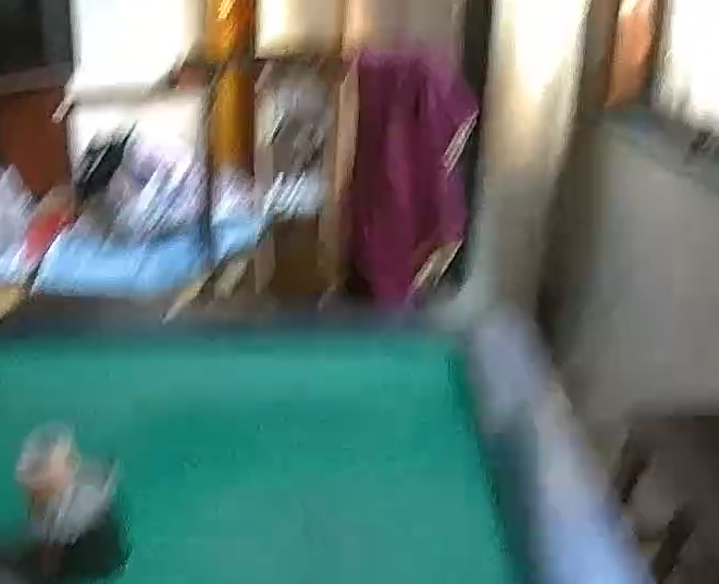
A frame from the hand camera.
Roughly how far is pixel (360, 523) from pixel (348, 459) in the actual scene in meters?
0.07
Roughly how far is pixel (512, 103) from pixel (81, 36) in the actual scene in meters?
1.37
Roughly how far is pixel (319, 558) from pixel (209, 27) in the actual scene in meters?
1.97
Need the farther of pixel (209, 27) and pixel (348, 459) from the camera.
pixel (209, 27)
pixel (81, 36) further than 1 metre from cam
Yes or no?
Yes.
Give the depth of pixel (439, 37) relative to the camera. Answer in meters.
1.88
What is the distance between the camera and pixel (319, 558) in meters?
0.40
